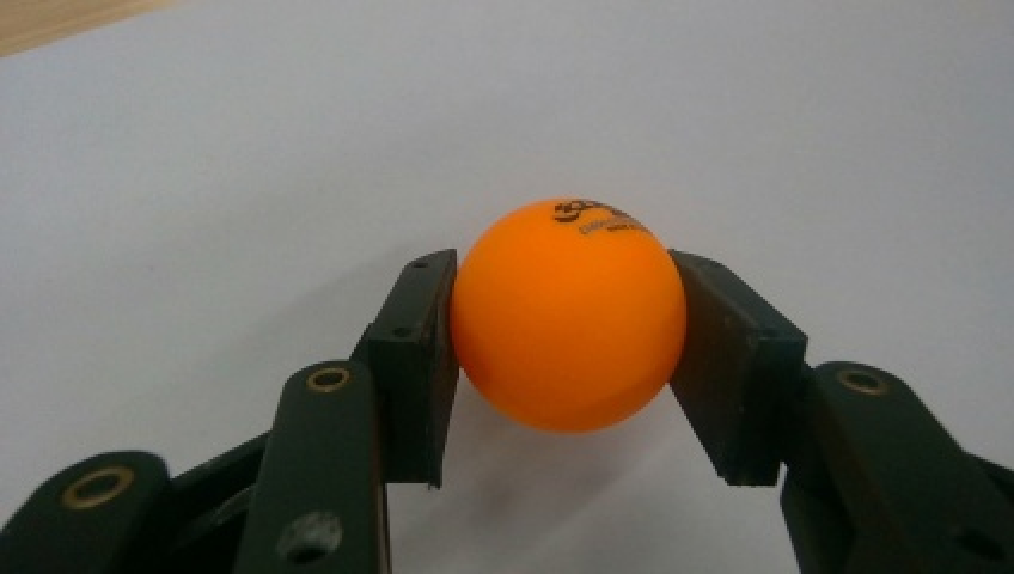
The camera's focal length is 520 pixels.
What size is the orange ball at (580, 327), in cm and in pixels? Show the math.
Real size ≈ 3.3 cm
Opposite edges: (486, 233), (650, 397)
Size in the image = √((650 - 486)² + (397 - 233)²) = 232 px
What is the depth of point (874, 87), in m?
0.191
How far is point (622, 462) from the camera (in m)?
0.121
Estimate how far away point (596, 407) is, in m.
0.071
